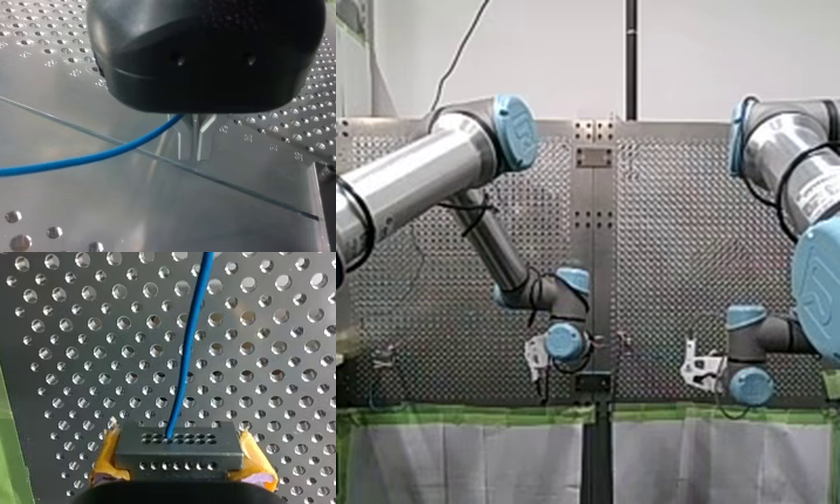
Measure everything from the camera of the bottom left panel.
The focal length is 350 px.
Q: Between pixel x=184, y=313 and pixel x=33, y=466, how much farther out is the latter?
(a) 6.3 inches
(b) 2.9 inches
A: b
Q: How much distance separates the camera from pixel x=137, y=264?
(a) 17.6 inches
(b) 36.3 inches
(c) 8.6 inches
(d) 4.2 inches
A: c
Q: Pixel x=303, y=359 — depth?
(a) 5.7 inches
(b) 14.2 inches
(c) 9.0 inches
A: c
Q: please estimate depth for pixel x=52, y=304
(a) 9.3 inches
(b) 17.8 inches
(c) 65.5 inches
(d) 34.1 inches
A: a
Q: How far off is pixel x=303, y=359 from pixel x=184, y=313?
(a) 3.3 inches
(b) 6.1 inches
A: a
